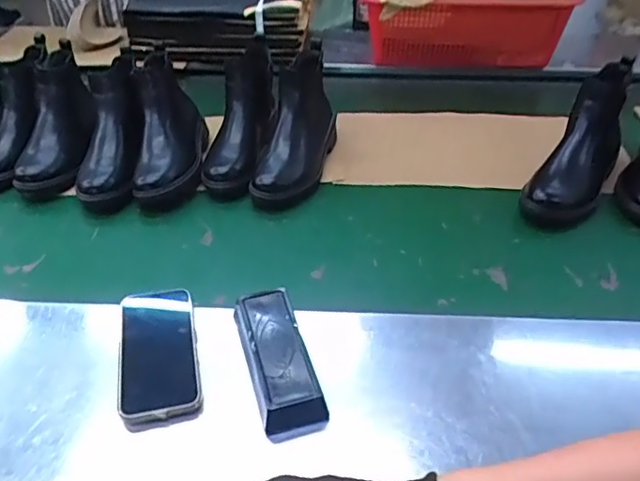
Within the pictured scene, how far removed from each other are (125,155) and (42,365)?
0.363m

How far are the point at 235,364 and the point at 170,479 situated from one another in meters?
0.146

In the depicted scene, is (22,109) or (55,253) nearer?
(55,253)

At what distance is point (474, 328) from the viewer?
64.6 centimetres

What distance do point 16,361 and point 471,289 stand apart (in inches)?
21.66

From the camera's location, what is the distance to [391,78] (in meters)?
1.289

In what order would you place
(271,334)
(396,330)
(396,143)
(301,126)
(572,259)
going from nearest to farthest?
(271,334) → (396,330) → (572,259) → (301,126) → (396,143)

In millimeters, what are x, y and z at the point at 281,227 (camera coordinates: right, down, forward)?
(-56, -19, 820)

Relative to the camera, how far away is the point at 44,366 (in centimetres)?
60.3

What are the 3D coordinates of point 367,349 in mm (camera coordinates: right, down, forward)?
(53, 121, 620)

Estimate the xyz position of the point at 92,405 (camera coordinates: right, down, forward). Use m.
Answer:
(-0.234, 0.169, 0.573)

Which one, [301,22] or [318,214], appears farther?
[301,22]

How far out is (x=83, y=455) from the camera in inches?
20.82

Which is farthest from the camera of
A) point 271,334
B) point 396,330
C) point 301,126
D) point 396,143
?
point 396,143

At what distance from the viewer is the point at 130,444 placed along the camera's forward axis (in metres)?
0.546

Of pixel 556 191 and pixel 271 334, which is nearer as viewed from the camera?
pixel 271 334

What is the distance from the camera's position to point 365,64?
1232 millimetres

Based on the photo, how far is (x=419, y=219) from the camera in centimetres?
83.4

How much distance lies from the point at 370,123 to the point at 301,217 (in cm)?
35.7

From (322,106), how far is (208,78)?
0.398m

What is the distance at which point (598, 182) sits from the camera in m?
0.921

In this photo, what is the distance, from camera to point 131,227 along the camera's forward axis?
82.2 centimetres

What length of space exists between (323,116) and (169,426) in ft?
1.824
